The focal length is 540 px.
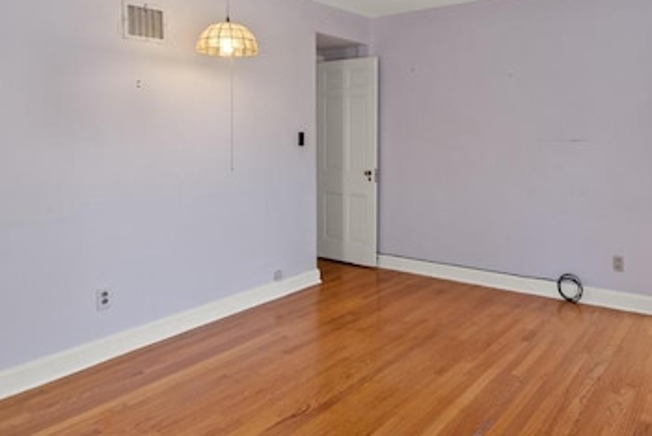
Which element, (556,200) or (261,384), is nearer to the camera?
(261,384)

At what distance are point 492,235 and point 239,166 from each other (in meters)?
2.39

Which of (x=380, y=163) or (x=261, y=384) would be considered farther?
(x=380, y=163)

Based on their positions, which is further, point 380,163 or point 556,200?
point 380,163

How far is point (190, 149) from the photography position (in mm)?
3934

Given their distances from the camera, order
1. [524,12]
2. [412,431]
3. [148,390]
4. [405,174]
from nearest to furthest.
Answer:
1. [412,431]
2. [148,390]
3. [524,12]
4. [405,174]

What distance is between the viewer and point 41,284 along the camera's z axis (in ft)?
10.7

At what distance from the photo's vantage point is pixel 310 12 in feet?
15.7

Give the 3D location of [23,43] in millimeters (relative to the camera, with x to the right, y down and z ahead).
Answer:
(-1673, -981, 2996)

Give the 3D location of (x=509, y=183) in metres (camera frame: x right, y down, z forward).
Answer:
(1.68, -0.33, 4.80)

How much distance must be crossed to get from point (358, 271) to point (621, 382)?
2.96 metres

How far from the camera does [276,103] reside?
4544 millimetres

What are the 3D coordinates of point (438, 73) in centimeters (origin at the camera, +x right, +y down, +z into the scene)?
(112, -143, 510)

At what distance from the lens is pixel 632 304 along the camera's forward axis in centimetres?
425

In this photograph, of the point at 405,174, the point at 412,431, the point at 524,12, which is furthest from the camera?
the point at 405,174

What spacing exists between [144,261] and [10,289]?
81cm

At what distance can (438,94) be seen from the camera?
16.8ft

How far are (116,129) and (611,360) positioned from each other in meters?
3.44

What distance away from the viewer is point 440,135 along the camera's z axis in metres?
5.19

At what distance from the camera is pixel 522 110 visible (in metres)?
4.62

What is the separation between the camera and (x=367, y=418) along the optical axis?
9.22ft

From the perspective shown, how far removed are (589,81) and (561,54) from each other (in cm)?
33

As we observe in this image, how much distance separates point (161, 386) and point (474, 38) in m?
3.84
